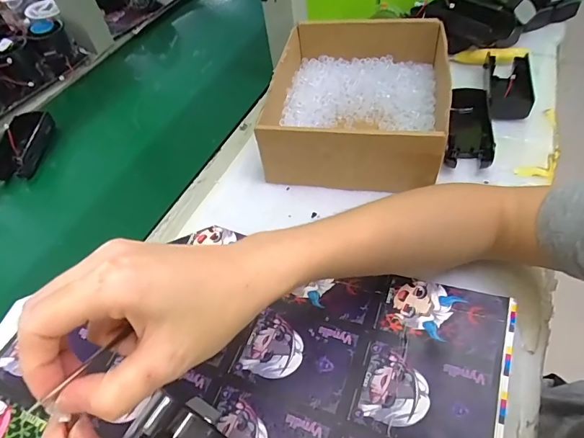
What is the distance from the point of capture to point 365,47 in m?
0.505

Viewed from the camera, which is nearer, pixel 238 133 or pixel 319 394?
pixel 319 394

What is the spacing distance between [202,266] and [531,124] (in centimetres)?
38.9

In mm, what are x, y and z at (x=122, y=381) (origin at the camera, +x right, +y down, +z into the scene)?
(-71, 68, 171)

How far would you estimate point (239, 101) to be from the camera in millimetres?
609

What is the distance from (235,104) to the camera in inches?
24.07

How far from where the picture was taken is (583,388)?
415mm

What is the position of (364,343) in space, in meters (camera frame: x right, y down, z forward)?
(0.053, 0.091, 0.300)

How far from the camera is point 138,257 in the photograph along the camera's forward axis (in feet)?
0.585

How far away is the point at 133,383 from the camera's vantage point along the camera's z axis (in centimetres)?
17.1

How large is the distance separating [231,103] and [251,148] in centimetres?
21.2

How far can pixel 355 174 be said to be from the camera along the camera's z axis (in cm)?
38.6

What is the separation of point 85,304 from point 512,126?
43.7cm

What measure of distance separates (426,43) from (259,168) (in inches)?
9.38

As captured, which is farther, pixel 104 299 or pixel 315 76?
pixel 315 76

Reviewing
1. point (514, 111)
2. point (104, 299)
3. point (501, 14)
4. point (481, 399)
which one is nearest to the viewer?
point (104, 299)

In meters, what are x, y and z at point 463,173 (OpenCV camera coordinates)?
(0.165, -0.044, 0.393)

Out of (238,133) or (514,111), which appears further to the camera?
(238,133)

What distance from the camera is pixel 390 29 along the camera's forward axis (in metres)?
0.465

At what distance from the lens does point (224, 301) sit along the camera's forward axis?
188 millimetres

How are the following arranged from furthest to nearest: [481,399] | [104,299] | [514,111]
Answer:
[514,111] > [481,399] > [104,299]

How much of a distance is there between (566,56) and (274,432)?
1.759ft

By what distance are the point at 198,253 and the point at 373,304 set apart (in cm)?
16.6
